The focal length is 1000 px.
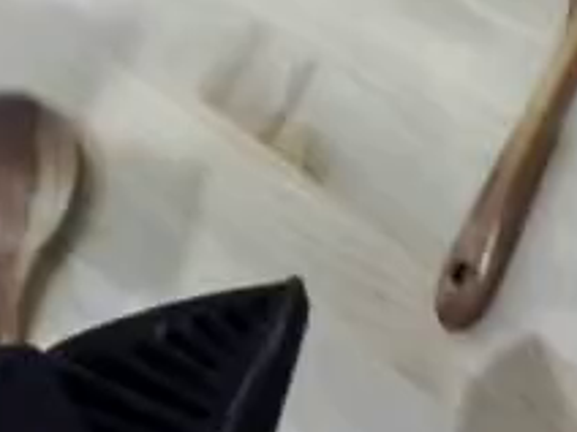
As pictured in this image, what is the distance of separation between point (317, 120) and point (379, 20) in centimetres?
5.5

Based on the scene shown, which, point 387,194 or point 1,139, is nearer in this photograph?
point 387,194

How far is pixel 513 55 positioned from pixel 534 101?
0.032 meters

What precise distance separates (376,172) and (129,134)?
0.122 meters

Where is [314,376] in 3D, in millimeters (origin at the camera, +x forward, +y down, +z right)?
(444, 70, 12)

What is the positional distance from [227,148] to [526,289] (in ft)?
0.506

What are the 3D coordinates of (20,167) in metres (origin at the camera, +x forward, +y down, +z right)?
(0.503, -0.023, -0.121)

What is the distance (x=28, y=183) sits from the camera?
1.643 ft

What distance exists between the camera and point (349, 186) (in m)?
0.454

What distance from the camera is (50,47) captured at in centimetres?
51.8

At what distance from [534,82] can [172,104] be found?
17.1 cm

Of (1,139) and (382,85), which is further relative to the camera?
(1,139)

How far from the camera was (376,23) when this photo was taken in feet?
1.520

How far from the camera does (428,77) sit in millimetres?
450

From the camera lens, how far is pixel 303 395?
44.4 centimetres

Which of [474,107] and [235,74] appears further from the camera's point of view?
[235,74]

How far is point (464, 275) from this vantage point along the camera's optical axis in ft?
1.387

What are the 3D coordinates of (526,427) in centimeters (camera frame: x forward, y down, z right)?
(40.8, 8.9, 9.9)

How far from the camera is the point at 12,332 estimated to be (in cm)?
49.1

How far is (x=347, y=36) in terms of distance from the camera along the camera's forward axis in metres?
0.467

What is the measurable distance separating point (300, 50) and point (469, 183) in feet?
0.340
